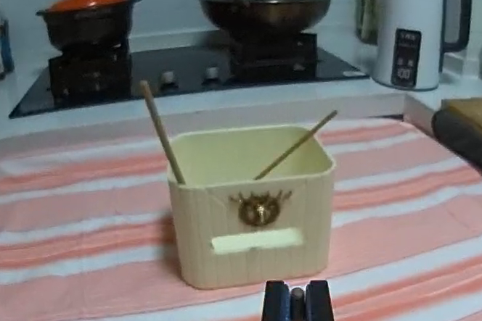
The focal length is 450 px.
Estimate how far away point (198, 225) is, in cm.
41.7
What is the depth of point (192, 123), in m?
0.763
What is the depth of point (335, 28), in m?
1.388
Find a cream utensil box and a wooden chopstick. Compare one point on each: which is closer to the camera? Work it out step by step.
Cream utensil box: at (242, 232), depth ~ 42.9 cm
Wooden chopstick: at (302, 137), depth ~ 52.8 cm
Depths: 42.9 < 52.8
Closer to the camera: cream utensil box
